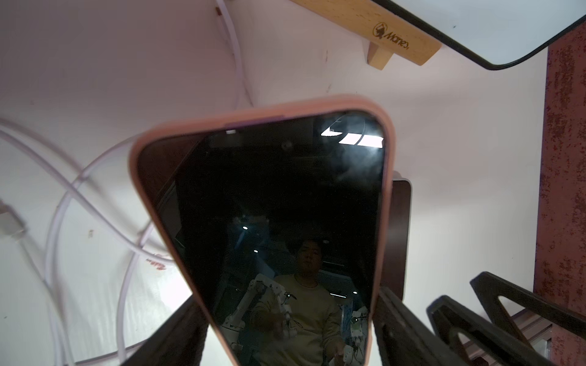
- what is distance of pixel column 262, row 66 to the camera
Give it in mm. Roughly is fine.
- 181 mm
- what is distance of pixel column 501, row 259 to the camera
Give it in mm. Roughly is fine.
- 330 mm
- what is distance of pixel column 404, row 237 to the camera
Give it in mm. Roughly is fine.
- 246 mm
